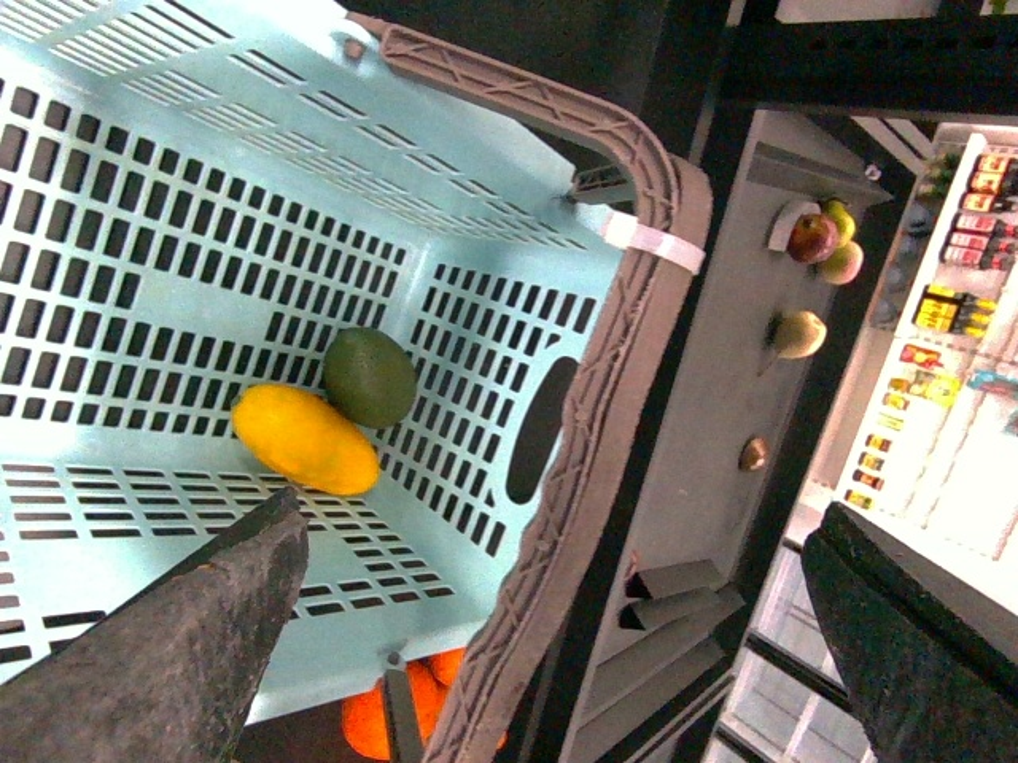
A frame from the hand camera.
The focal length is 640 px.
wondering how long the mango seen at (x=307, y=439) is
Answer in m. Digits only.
0.112
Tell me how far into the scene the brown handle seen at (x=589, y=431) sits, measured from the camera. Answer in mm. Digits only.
213
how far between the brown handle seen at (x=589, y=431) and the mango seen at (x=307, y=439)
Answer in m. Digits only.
0.263
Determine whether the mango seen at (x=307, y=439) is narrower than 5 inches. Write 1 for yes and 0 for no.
1
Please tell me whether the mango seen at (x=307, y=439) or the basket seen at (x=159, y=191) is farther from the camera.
mango
